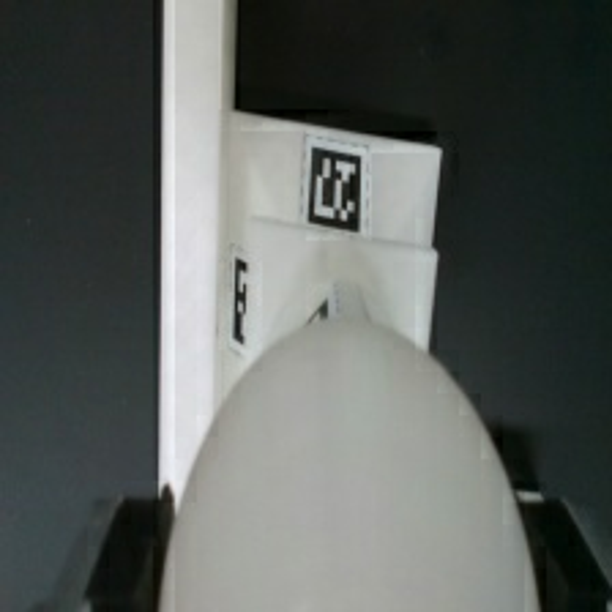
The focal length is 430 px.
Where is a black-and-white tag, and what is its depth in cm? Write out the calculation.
Position in the image: (337, 176)
Endpoints: (301, 185), (367, 185)
Size in the image = 367 - 301 = 66 px
Real size ~ 2.6 cm
Depth = focal length * real size / size in the image = 430 * 2.6 / 66 = 16.9 cm
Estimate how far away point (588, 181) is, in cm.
18.6
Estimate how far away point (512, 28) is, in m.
0.177
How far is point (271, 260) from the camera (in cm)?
12.7
